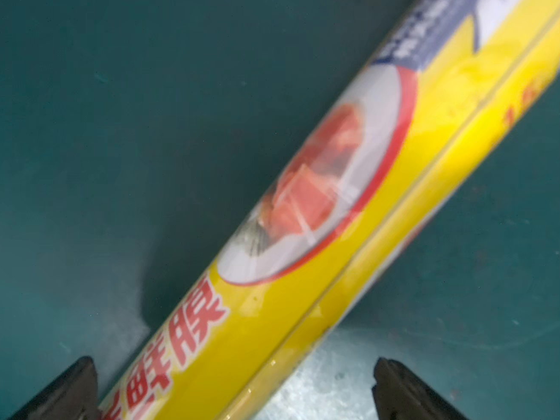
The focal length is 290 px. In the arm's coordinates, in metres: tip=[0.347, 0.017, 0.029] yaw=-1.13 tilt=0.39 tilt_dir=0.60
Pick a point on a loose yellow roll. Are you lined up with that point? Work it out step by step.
Loose yellow roll: at (300, 214)
Spot straight below the gripper: (240, 375)
Gap right in the image ≈ 0.017 m
Gap up in the image ≈ 0.052 m
Image right, in the arm's axes = (cos(yaw), sin(yaw)) = (cos(-1.13), sin(-1.13)) = (0.427, -0.904)
Image up, in the arm's axes = (-sin(yaw), cos(yaw)) = (0.904, 0.427)
Move = gap right × image right + gap up × image up = 0.017 × (0.427, -0.904) + 0.052 × (0.904, 0.427) = (0.054, 0.007) m
Target = tip + move = (0.347, 0.017) + (0.054, 0.007) = (0.401, 0.024) m
Distance to move = √(0.054² + 0.007²) = 0.054 m
Lined up (within 0.02 m)? 0.054 ≥ 0.02, so no
